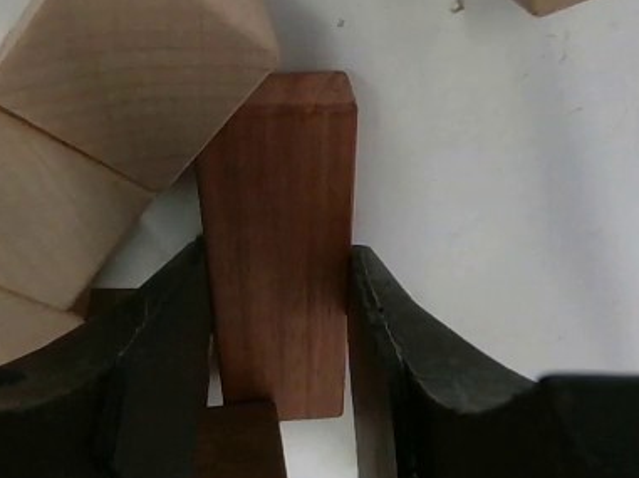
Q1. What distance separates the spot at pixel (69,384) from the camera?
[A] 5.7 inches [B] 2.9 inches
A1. B

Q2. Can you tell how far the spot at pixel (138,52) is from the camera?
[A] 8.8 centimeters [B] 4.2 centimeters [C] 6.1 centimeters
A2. A

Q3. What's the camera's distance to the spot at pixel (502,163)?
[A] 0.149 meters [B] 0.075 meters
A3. A

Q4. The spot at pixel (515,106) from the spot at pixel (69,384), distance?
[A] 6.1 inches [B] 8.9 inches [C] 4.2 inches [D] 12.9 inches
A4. C

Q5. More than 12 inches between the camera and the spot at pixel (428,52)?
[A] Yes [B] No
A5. B

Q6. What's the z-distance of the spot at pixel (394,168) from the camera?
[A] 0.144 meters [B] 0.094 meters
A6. A

